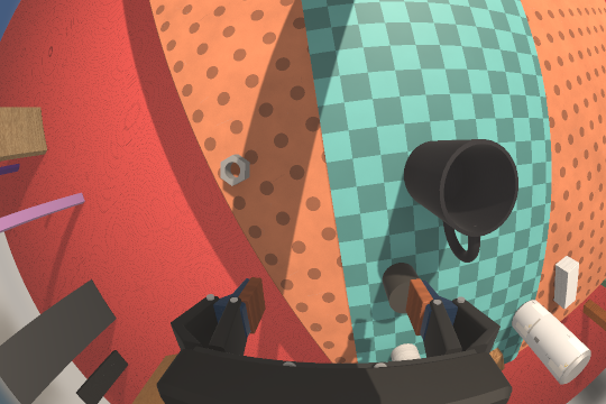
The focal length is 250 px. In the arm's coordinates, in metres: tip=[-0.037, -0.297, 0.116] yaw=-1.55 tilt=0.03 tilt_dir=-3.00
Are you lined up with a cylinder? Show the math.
Cylinder: pixel (398, 285)
Going straight down, the gripper lands at: (336, 243)
Offset right in the image ≈ 0.057 m
Offset up in the image ≈ -0.025 m
Image right, in the arm's axes = (cos(yaw), sin(yaw)) = (cos(-1.55), sin(-1.55)) = (0.021, -1.000)
Image up, in the arm's axes = (-sin(yaw), cos(yaw)) = (1.000, 0.021)
Move = offset right × image right + offset up × image up = 0.057 × (0.021, -1.000) + (-0.025) × (1.000, 0.021) = (-0.024, -0.058) m
Target = tip + move = (-0.037, -0.297) + (-0.024, -0.058) = (-0.061, -0.355) m
Length of the move = √((-0.024)² + (-0.058)²) = 0.063 m
Lined up (within 0.02 m)? 0.063 ≥ 0.02, so no
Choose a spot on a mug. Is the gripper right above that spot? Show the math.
Mug: pixel (467, 187)
Going straight down, the gripper lands at: (336, 243)
Offset right in the image ≈ 0.124 m
Offset up in the image ≈ 0.061 m
Image right, in the arm's axes = (cos(yaw), sin(yaw)) = (cos(-1.55), sin(-1.55)) = (0.021, -1.000)
Image up, in the arm's axes = (-sin(yaw), cos(yaw)) = (1.000, 0.021)
Move = offset right × image right + offset up × image up = 0.124 × (0.021, -1.000) + 0.061 × (1.000, 0.021) = (0.064, -0.123) m
Target = tip + move = (-0.037, -0.297) + (0.064, -0.123) = (0.027, -0.420) m
Length of the move = √(0.064² + (-0.123)²) = 0.139 m
Lined up (within 0.02 m)? 0.139 ≥ 0.02, so no
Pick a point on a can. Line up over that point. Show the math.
Can: pixel (551, 341)
Going straight down, the gripper lands at: (336, 243)
Offset right in the image ≈ 0.261 m
Offset up in the image ≈ -0.108 m
Image right, in the arm's axes = (cos(yaw), sin(yaw)) = (cos(-1.55), sin(-1.55)) = (0.021, -1.000)
Image up, in the arm's axes = (-sin(yaw), cos(yaw)) = (1.000, 0.021)
Move = offset right × image right + offset up × image up = 0.261 × (0.021, -1.000) + (-0.108) × (1.000, 0.021) = (-0.103, -0.263) m
Target = tip + move = (-0.037, -0.297) + (-0.103, -0.263) = (-0.140, -0.560) m
Length of the move = √((-0.103)² + (-0.263)²) = 0.282 m
Lined up before the move (within 0.02 m)? 0.282 ≥ 0.02, so no
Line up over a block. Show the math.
Block: pixel (566, 282)
Going straight down, the gripper lands at: (336, 243)
Offset right in the image ≈ 0.330 m
Offset up in the image ≈ -0.066 m
Image right, in the arm's axes = (cos(yaw), sin(yaw)) = (cos(-1.55), sin(-1.55)) = (0.021, -1.000)
Image up, in the arm's axes = (-sin(yaw), cos(yaw)) = (1.000, 0.021)
Move = offset right × image right + offset up × image up = 0.330 × (0.021, -1.000) + (-0.066) × (1.000, 0.021) = (-0.059, -0.331) m
Target = tip + move = (-0.037, -0.297) + (-0.059, -0.331) = (-0.096, -0.628) m
Length of the move = √((-0.059)² + (-0.331)²) = 0.336 m
Lined up before the move (within 0.02 m)? 0.336 ≥ 0.02, so no
